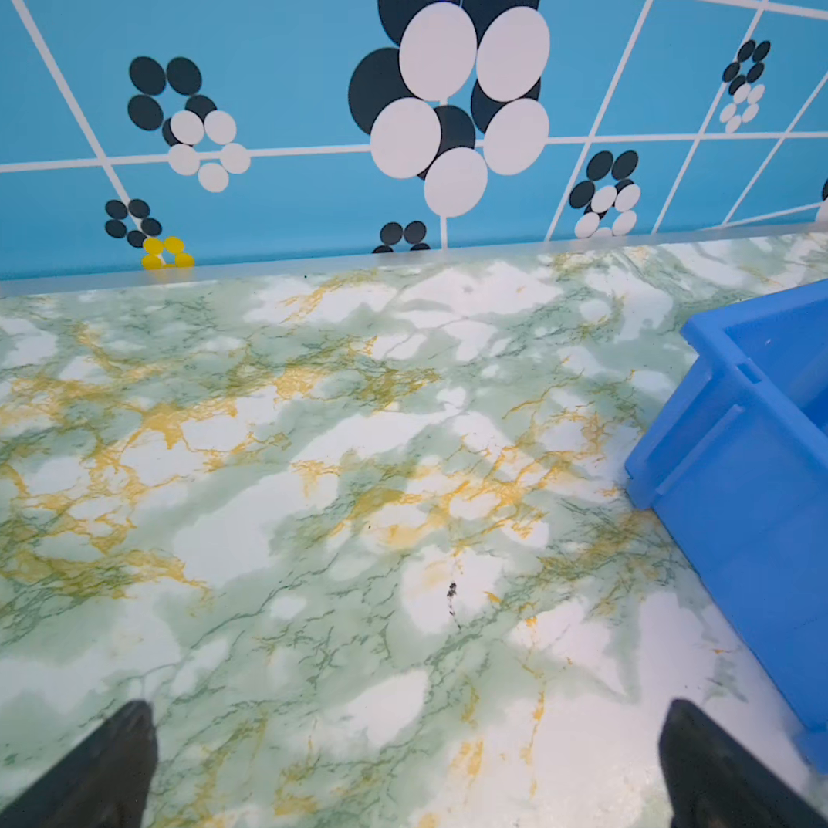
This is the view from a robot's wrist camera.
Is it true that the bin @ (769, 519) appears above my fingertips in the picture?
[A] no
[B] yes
B
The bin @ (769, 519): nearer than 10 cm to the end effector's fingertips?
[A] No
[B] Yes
A
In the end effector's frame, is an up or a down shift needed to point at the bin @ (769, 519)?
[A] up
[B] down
B
